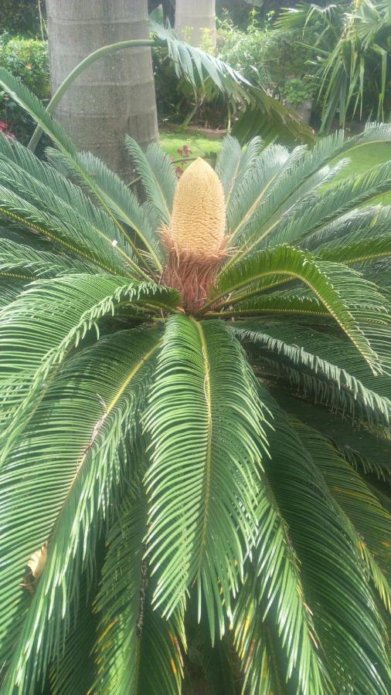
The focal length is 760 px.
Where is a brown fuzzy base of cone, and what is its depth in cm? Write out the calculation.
Pixel: (191, 274)
Edge pixels: (167, 235), (204, 303)
Size in the image = √((204 − 167)² + (303 − 235)²) = 77 px
Real size ≈ 27.6 cm
Distance = focal length × real size / size in the image = 760 × 27.6 / 77 = 272.4 cm
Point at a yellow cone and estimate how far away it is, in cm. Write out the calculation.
Pixel: (198, 211)
Edge pixels: (197, 255), (199, 157)
Size in the image = √((199 − 197)² + (255 − 157)²) = 98 px
Real size ≈ 33.9 cm
Distance = focal length × real size / size in the image = 760 × 33.9 / 98 = 262.9 cm
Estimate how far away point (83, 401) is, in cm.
203.7
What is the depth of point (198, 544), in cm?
173.4
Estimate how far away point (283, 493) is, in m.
2.104
